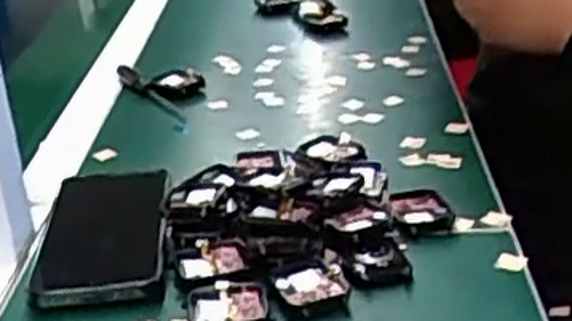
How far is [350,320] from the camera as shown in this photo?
0.508 metres

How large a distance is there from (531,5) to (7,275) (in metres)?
0.445

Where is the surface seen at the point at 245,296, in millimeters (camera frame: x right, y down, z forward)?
(-22, 75, 521)

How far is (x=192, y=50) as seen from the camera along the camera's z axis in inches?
42.34

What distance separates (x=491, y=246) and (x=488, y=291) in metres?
0.044

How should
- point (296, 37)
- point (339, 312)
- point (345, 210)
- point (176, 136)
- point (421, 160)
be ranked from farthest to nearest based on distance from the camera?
1. point (296, 37)
2. point (176, 136)
3. point (421, 160)
4. point (345, 210)
5. point (339, 312)

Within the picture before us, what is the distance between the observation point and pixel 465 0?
0.744m

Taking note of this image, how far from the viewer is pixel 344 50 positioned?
37.62 inches

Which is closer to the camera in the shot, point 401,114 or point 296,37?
point 401,114

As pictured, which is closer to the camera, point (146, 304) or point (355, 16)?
point (146, 304)

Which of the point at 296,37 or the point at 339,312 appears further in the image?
the point at 296,37

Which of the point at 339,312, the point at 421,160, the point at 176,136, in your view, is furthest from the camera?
the point at 176,136

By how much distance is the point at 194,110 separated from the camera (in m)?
0.802

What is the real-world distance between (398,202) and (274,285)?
119mm

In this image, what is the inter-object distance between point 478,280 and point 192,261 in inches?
6.55

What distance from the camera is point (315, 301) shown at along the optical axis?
0.515 m

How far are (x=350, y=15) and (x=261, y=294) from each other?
1.884 ft

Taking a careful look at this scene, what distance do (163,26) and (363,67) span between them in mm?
260

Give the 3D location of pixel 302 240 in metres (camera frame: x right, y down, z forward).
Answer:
(0.010, 0.046, 0.548)

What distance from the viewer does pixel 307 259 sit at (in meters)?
0.543

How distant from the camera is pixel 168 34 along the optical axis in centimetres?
104.3

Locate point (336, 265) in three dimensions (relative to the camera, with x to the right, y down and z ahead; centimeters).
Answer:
(2.9, 6.0, 54.5)

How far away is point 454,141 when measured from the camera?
2.379ft
